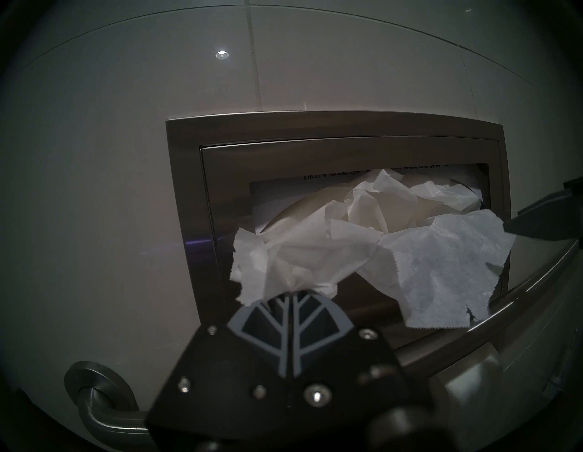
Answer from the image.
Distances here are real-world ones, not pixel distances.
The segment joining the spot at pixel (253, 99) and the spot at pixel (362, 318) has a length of 10 in.
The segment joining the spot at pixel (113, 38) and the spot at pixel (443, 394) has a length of 21 in.
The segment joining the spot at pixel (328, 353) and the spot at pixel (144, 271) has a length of 7 in.
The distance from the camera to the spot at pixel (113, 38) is 6 in.
